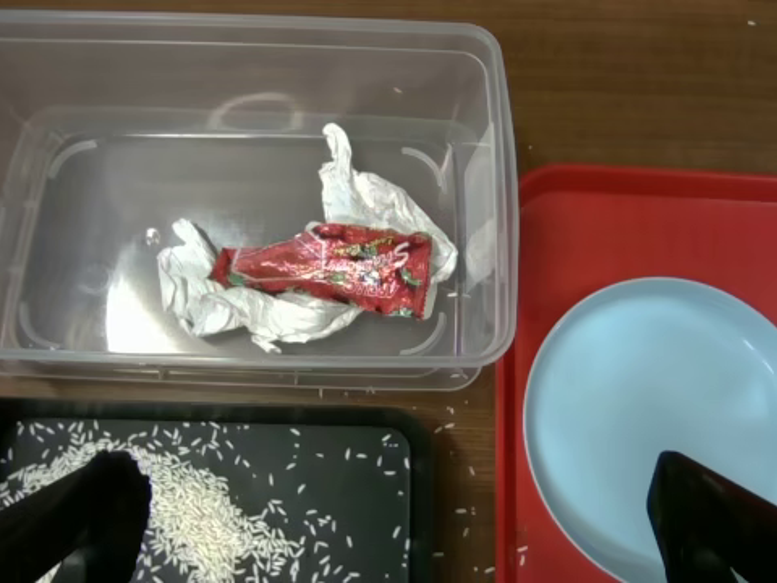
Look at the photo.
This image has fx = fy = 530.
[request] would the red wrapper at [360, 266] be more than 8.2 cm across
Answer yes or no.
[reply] No.
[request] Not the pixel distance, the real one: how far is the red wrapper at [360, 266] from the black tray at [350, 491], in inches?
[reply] 5.3 in.
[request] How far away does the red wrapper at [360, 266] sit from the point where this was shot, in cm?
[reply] 32.0 cm.
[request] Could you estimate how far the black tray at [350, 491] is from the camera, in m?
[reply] 0.315 m.
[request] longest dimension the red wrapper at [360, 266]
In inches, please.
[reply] 5.4 in.
